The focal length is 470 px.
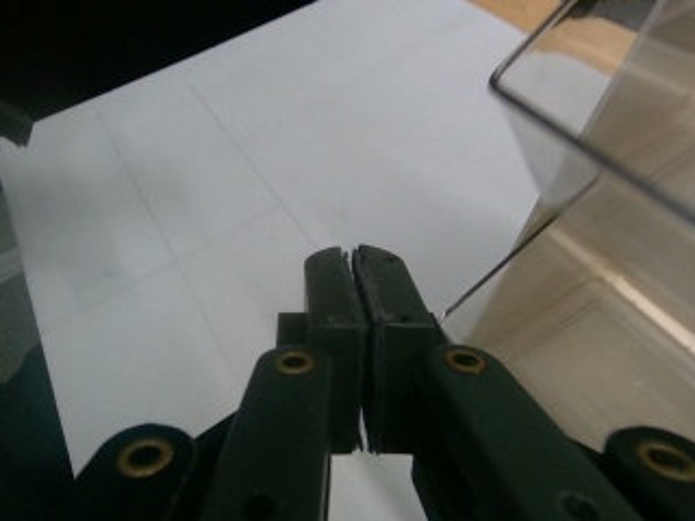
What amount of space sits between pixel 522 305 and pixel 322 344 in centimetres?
23.4

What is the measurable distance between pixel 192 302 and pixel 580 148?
0.27 metres

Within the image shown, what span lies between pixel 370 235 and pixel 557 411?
159 mm

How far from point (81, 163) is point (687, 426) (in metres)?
0.47

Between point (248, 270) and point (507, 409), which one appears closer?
point (507, 409)

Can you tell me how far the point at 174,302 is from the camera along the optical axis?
12.65 inches

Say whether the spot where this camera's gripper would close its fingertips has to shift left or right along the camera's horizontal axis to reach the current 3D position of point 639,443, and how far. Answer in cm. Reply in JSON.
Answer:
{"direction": "right", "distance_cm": 3.6}

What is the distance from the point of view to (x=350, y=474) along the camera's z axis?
253 millimetres

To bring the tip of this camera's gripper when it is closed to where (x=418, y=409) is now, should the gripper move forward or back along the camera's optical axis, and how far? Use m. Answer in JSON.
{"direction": "back", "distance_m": 0.035}

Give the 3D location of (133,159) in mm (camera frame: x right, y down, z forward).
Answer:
(-191, -90, 406)

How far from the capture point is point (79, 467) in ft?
0.86

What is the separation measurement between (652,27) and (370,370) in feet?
0.44

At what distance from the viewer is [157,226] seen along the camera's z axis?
36.1 centimetres

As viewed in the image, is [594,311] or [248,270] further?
[248,270]

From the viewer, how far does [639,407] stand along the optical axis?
26.3 cm

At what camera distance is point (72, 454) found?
0.876 feet

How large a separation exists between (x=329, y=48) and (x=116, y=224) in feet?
0.90

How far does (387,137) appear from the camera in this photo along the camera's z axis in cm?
39.9

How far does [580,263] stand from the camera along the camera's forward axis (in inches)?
11.51

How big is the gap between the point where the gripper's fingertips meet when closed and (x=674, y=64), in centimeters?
14.1

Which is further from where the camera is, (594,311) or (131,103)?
(131,103)

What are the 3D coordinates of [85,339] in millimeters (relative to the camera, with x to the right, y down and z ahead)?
(-180, 55, 310)

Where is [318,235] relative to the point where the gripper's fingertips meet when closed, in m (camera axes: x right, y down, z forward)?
(-0.021, -0.025, 0.233)

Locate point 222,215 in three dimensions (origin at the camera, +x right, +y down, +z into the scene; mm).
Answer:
(-98, -35, 363)

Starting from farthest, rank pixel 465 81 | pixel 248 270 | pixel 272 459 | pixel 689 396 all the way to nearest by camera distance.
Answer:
pixel 465 81 > pixel 248 270 > pixel 689 396 > pixel 272 459

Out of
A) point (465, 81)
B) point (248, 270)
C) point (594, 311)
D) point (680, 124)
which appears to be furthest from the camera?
point (465, 81)

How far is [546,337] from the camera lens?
28.6cm
